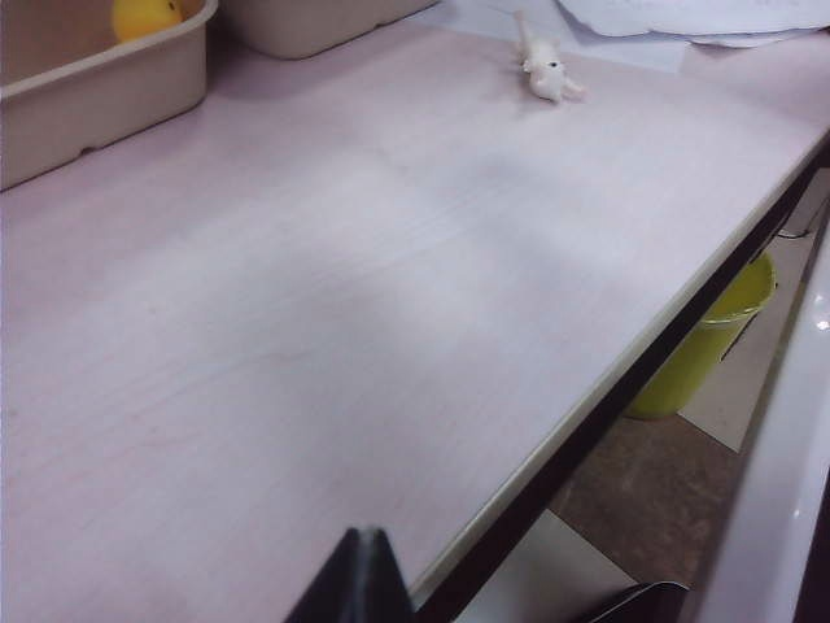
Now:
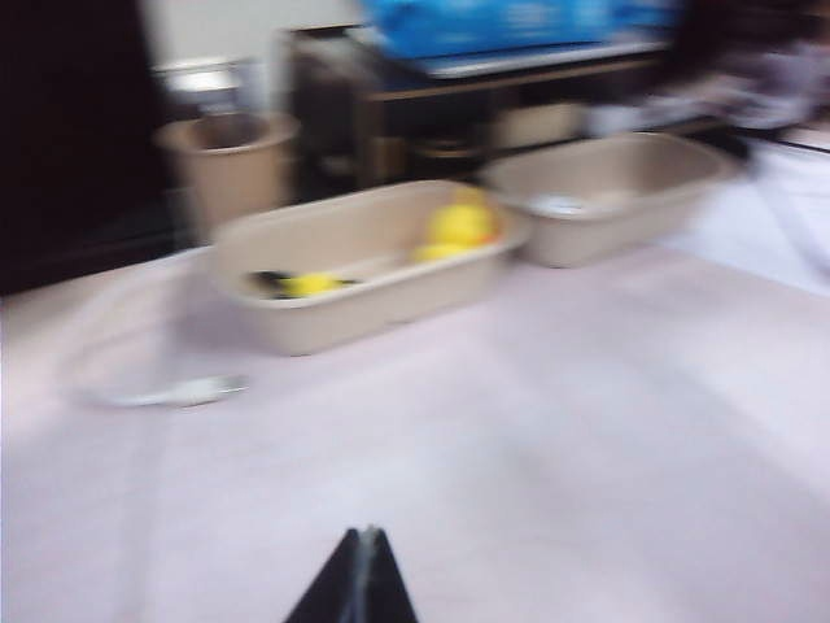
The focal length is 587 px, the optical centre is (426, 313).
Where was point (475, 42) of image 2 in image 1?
out of view
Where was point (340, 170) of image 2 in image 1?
out of view
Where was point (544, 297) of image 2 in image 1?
[276, 97]
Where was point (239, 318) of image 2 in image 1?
out of view
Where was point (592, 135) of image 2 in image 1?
out of view
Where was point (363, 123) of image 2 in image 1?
out of view
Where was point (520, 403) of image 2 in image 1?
[242, 219]
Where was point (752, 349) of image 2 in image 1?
[501, 120]
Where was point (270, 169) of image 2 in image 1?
out of view
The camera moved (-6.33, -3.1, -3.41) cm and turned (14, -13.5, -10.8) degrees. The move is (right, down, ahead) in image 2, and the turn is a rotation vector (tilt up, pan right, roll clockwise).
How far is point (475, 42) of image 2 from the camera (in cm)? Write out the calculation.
Match in image 1: out of view, so can't triangulate
Depth ≈ 42.0 cm
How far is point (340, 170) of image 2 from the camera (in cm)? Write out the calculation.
Match in image 1: out of view, so can't triangulate
Depth ≈ 47.5 cm
